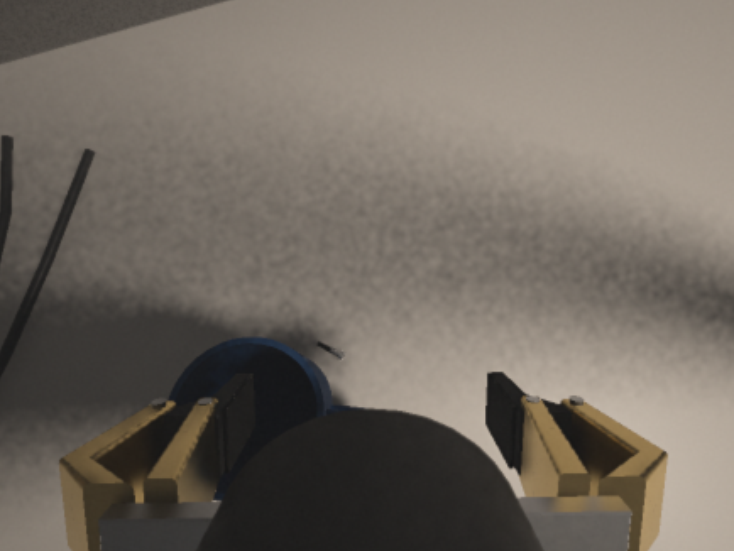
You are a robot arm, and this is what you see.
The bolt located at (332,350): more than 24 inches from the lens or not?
no

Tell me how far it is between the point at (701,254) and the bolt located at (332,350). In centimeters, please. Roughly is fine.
~30 centimeters

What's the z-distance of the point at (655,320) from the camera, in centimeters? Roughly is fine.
Depth: 29 centimeters.

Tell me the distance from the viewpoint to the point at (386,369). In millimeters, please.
Its depth is about 271 millimeters.

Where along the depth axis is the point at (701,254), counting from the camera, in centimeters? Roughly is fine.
30 centimeters or so.

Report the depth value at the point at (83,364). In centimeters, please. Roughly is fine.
27 centimeters, roughly.

